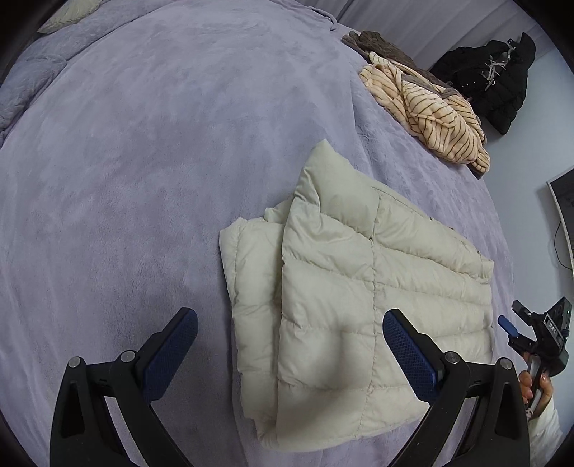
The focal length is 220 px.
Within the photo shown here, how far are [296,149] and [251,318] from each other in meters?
0.192

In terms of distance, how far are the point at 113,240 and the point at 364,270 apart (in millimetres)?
210

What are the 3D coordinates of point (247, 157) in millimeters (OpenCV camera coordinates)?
(-43, -90, 214)

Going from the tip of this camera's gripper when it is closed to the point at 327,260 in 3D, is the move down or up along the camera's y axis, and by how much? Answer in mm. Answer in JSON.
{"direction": "up", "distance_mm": 23}

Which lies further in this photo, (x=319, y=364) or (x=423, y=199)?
(x=423, y=199)

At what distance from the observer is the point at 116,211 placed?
0.491 feet

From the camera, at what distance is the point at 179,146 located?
0.617 ft

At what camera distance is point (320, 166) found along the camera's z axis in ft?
0.501

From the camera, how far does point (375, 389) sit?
0.134 m

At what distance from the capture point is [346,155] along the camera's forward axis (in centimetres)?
27.4

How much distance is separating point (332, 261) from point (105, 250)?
7.28 inches

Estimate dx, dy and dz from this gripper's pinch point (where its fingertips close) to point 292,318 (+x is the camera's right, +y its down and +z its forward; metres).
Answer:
(0.003, 0.012, 0.003)

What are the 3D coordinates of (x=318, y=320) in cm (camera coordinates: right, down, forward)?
(1.9, 4.9, 13.7)

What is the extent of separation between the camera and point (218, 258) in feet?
0.584

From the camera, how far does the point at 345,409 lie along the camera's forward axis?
0.405 ft

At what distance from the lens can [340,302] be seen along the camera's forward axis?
145 millimetres

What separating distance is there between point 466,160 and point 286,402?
0.654 meters

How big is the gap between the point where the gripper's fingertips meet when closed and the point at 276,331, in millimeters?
35

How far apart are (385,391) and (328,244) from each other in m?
0.129

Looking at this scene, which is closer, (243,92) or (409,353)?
(409,353)

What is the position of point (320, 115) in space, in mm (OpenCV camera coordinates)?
(46, -187, 279)

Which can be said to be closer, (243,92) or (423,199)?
(243,92)

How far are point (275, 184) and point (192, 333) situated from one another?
0.542 ft

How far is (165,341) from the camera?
73 mm

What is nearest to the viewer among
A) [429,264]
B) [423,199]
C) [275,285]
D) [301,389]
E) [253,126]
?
[301,389]

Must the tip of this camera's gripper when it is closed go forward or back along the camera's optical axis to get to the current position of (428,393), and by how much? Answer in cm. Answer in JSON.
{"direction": "back", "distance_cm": 7.5}

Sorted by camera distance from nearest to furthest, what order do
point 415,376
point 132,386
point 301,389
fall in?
point 132,386
point 415,376
point 301,389
